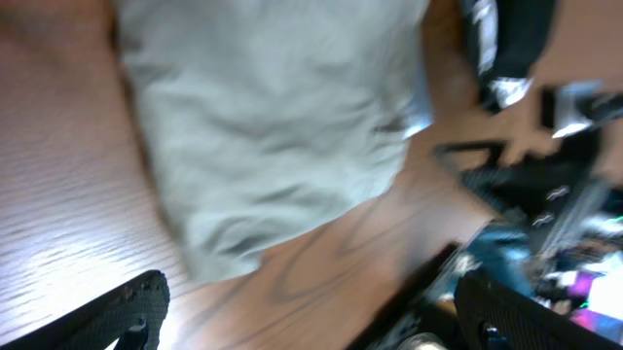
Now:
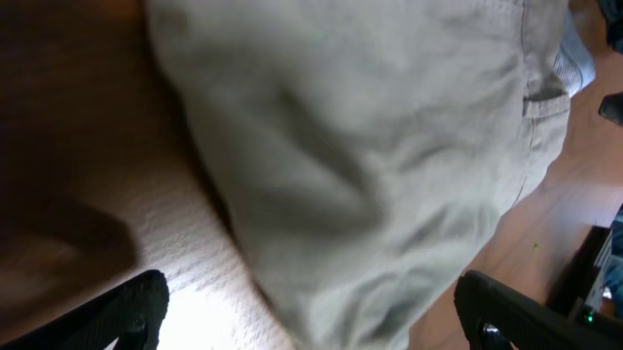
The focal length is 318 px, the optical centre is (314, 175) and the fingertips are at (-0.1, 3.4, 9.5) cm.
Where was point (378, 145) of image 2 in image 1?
[250, 133]
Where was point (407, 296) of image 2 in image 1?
[258, 234]
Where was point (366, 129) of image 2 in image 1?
[245, 123]
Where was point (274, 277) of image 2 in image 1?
[171, 199]
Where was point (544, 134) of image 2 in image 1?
[386, 155]
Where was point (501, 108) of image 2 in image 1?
[351, 129]
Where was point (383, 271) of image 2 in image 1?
[244, 213]
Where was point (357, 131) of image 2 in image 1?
[238, 123]
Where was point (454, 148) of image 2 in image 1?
[307, 147]
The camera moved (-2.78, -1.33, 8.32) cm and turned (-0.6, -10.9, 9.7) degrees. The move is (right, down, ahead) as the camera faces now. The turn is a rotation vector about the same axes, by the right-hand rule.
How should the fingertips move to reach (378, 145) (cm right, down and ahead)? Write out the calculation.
Match in image 1: (250, 133)
Lens distortion: small
With the camera's turn undone = (250, 133) rotated by (0.6, 10.9, -9.7) degrees = (305, 137)
Disparity in x = 305 - 378 = -73 px
Pixels from centre = 305 - 314 = -9 px
Depth = (focal length * move right - pixels from centre * move ahead) / disparity = (318 * (-2.78) - (-9) * 8.32) / (-73) = (-884.04 - (-74.88)) / (-73) = -809.16 / (-73) = 11.1 cm
Right of the camera = (x - centre x) * depth / focal length = (378 - 314) * 11.1 / 318 = 2.2 cm
Down from the camera = (y - centre y) * depth / focal length = (145 - 175) * 11.1 / 318 = -1.0 cm
Offset = (right, down, depth) - fingertips = (2.2, -1.0, 11.1) - (-0.1, 3.4, 9.5) = (2.3, -4.4, 1.6) cm
Between the fingers? no
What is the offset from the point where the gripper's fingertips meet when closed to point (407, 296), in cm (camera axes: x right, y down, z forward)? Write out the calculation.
Match in image 1: (258, 234)
Lens distortion: small
With the camera's turn undone = (258, 234) rotated by (0.6, 10.9, -9.7) degrees = (329, 233)
Disparity in x = 329 - 407 = -78 px
Pixels from centre = 329 - 314 = 15 px
Depth = (focal length * move right - pixels from centre * move ahead) / disparity = (318 * (-2.78) - 15 * 8.32) / (-78) = (-884.04 - 124.8) / (-78) = -1008.84 / (-78) = 12.9 cm
Right of the camera = (x - centre x) * depth / focal length = (407 - 314) * 12.9 / 318 = 3.8 cm
Down from the camera = (y - centre y) * depth / focal length = (296 - 175) * 12.9 / 318 = 4.9 cm
Offset = (right, down, depth) - fingertips = (3.8, 4.9, 12.9) - (-0.1, 3.4, 9.5) = (3.9, 1.5, 3.4) cm
Between the fingers? no
